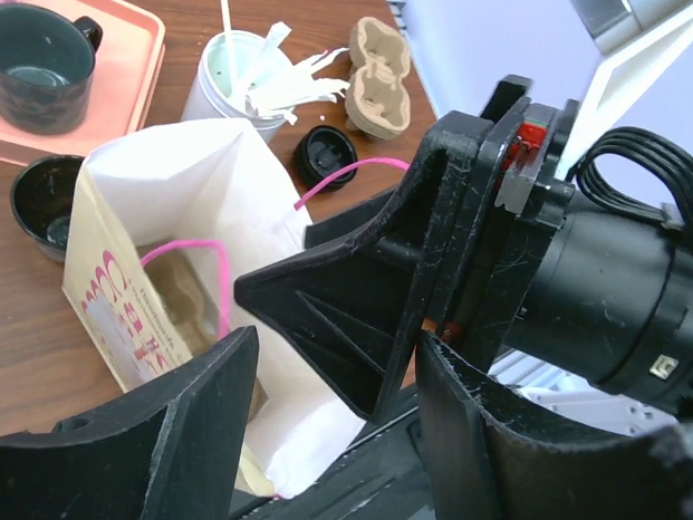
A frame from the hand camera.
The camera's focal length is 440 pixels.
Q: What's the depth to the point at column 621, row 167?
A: 26.3 in
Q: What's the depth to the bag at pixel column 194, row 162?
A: 11.9 in
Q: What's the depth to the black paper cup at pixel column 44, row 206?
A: 16.9 in
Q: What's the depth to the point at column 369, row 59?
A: 27.6 in
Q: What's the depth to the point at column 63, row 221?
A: 18.1 in
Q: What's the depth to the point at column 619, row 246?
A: 4.8 in
